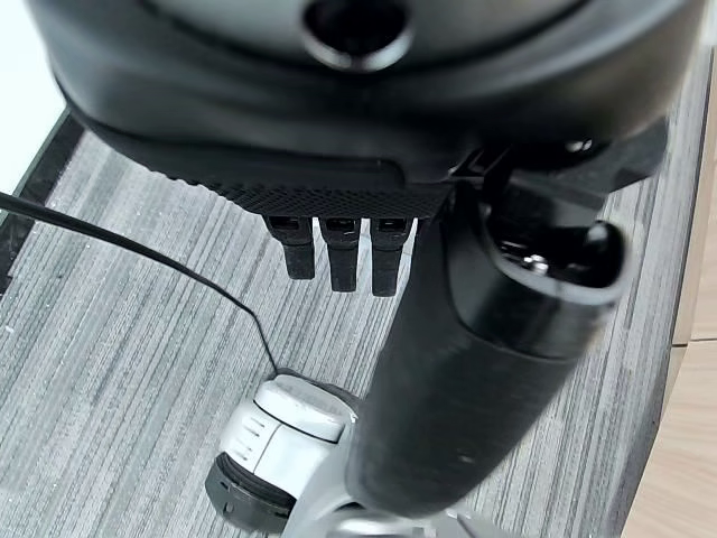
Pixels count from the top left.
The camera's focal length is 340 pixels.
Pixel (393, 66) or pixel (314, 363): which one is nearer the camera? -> It's pixel (393, 66).
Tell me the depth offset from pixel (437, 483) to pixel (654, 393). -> Around 610 millimeters deeper.
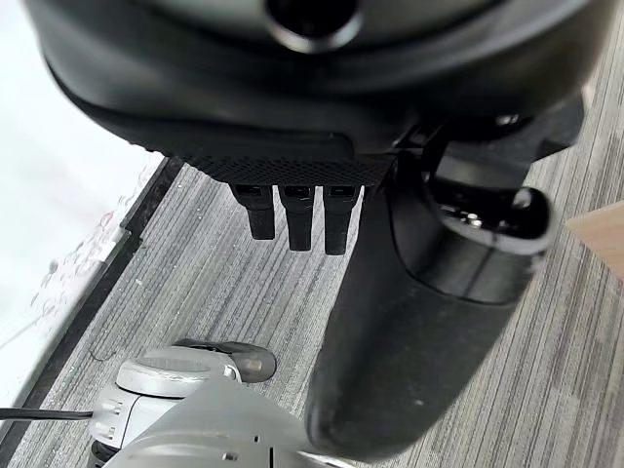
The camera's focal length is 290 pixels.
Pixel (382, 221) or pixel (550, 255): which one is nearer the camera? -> It's pixel (382, 221).
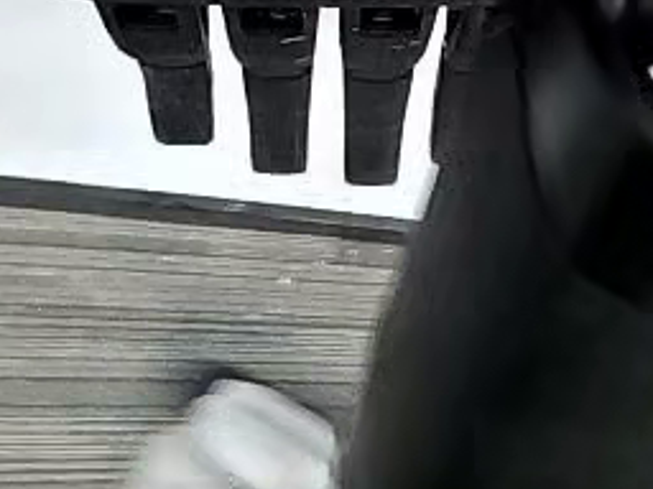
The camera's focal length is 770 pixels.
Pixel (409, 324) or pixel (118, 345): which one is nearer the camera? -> It's pixel (409, 324).
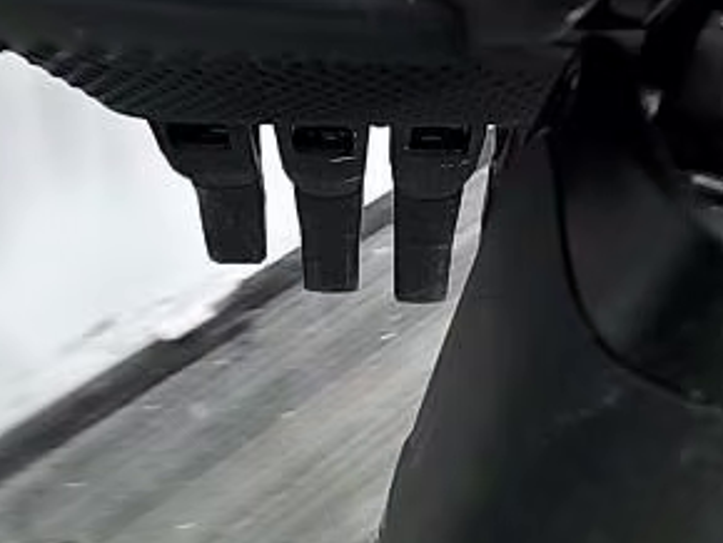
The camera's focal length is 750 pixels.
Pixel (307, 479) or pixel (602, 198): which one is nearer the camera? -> It's pixel (602, 198).
